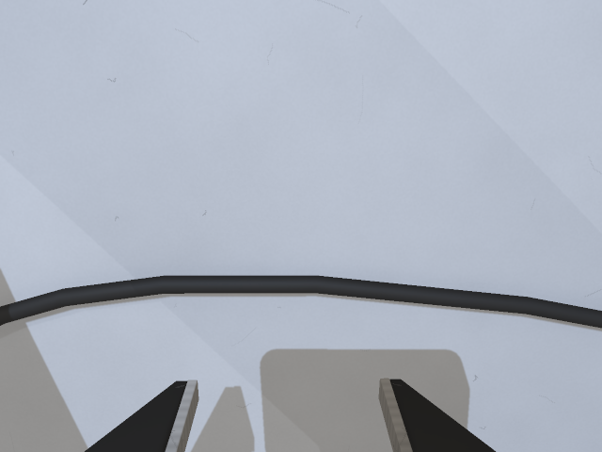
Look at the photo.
point (417, 356) vs point (483, 88) closer to fingers - point (417, 356)
gripper advance to level with point (267, 381) - 4 cm
